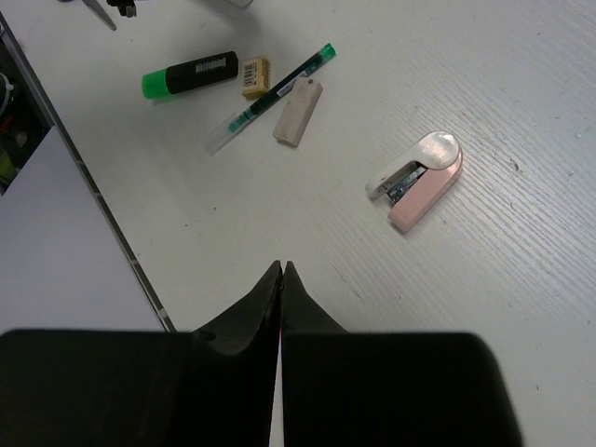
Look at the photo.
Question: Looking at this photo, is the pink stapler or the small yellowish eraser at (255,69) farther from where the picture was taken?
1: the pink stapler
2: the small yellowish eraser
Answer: 2

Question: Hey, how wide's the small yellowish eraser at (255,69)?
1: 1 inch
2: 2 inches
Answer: 1

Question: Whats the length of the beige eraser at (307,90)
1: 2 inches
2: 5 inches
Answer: 1

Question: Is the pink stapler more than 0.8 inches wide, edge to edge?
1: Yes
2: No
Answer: 1

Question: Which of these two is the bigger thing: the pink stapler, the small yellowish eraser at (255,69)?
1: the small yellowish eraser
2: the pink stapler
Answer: 2

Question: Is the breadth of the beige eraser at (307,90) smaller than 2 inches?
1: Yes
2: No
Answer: 1

